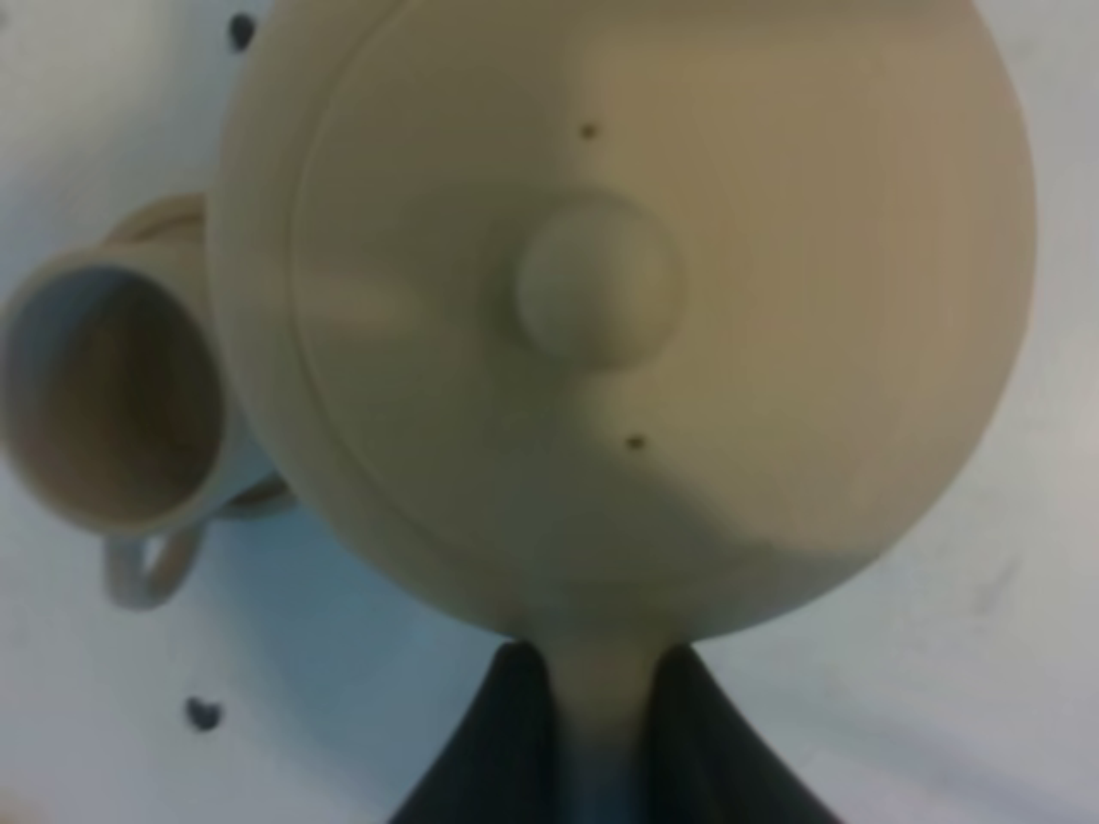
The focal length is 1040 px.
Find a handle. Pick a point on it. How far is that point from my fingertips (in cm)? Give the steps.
Where the fingertips would meet: pixel (587, 672), depth ~ 12.4 cm
Handle: pixel (139, 587), depth ~ 26.3 cm
Ahead = object depth - fingertip depth = 26.3 - 12.4 = 13.9 cm
Right of the fingertips ~ -10.8 cm
Down from the fingertips ~ 1.2 cm
Distance = sqrt(ahead**2 + right**2 + down**2) = sqrt(13.9**2 + (-10.8)**2 + 1.2**2) = 17.6 cm
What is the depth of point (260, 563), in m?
0.258
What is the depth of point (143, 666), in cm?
26.8
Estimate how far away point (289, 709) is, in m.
0.266
